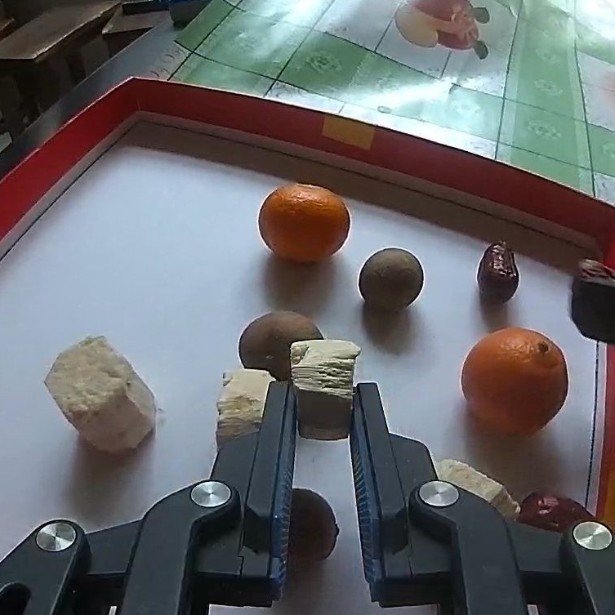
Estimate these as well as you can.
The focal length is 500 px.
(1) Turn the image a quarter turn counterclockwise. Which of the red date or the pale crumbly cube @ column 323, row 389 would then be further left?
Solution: The red date.
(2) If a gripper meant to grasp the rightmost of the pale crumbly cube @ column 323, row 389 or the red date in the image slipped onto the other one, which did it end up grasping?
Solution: The pale crumbly cube.
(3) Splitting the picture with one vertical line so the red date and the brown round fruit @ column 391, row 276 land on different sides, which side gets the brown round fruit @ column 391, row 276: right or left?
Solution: Left.
